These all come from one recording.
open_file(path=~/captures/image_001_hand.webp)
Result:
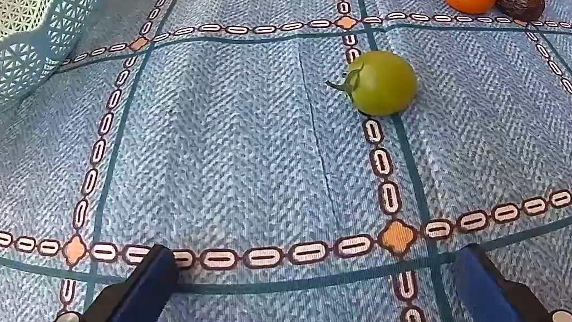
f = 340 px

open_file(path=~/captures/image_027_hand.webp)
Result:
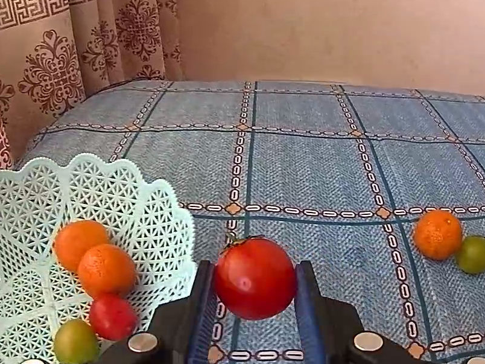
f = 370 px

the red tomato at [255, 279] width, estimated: 2.6 centimeters
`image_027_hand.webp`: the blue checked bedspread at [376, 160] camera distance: 36.3 centimeters
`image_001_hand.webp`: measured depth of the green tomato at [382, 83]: 13.3 centimeters
